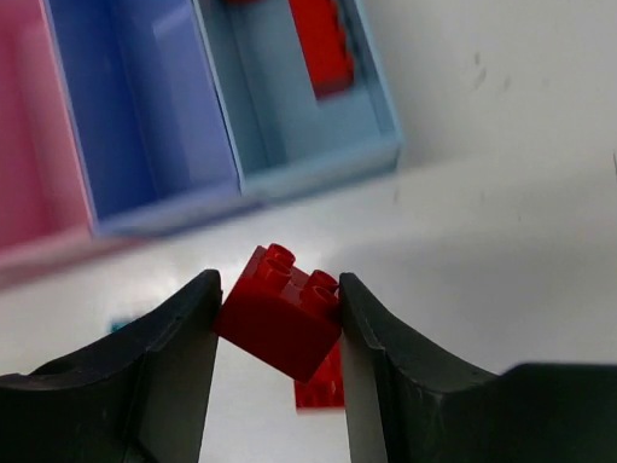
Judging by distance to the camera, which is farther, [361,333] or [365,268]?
[365,268]

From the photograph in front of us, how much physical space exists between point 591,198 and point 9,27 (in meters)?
0.364

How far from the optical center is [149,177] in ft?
0.946

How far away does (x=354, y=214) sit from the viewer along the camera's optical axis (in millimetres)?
276

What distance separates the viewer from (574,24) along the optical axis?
0.264 meters

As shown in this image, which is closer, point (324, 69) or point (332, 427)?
point (324, 69)

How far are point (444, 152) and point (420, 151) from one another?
1.3 cm

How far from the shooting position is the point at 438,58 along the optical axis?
0.274 metres

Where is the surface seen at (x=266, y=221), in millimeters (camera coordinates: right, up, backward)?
(-25, 6, -283)

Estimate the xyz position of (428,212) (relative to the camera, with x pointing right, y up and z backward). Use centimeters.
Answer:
(6.7, 1.1, -27.0)

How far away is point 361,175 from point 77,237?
0.463ft

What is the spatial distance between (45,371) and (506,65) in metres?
0.274

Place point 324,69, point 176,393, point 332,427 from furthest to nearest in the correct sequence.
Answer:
point 332,427 → point 324,69 → point 176,393

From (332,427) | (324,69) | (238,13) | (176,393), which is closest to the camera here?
(176,393)

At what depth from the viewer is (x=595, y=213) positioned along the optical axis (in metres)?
0.257

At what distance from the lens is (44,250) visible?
21.9cm

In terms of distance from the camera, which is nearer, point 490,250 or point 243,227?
point 490,250

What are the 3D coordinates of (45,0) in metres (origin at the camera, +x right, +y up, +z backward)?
(-0.134, 0.117, -0.233)

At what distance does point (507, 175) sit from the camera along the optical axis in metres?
0.264

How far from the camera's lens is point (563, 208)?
10.20 inches

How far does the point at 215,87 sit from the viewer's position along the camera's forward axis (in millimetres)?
218

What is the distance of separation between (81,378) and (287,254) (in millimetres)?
81

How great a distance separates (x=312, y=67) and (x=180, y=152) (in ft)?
0.323
